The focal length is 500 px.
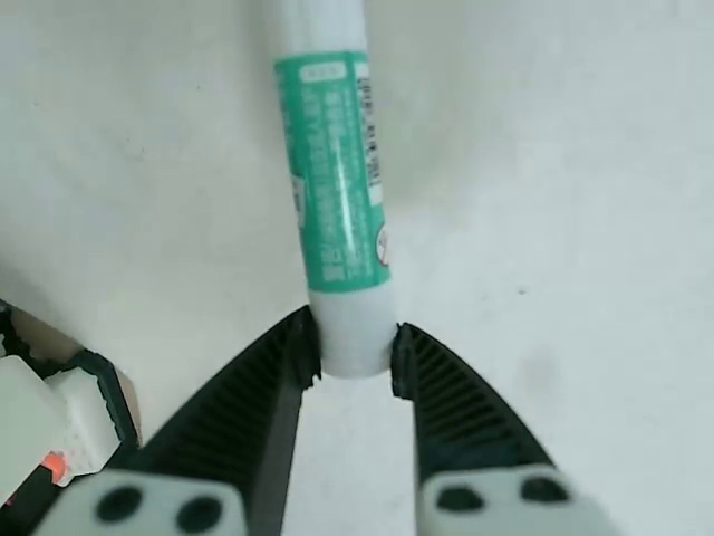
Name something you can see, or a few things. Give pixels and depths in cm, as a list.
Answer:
- smooth green-and-white cylindrical stick (334,190): 11.1 cm

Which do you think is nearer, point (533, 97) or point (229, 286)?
point (533, 97)

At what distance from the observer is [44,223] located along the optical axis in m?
0.186

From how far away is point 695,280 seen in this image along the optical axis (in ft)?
0.438

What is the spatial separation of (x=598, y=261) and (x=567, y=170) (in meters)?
0.028

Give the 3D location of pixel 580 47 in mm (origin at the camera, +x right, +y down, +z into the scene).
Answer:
(48, -50, 114)

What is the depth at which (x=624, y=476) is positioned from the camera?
6.76 inches

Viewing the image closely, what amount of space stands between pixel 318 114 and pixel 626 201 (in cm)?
8.1

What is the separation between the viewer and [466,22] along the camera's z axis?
0.117 metres

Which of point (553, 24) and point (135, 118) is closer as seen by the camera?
point (553, 24)

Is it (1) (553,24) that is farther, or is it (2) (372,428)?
(2) (372,428)

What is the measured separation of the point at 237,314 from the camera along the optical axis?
18.3 centimetres

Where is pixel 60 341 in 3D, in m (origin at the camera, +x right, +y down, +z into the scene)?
(-0.131, 0.031, 0.217)

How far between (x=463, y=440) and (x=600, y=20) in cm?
9.3

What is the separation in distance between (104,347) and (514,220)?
6.86 inches

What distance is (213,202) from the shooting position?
0.530 ft

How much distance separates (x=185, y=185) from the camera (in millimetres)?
161

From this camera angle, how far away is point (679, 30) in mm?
107
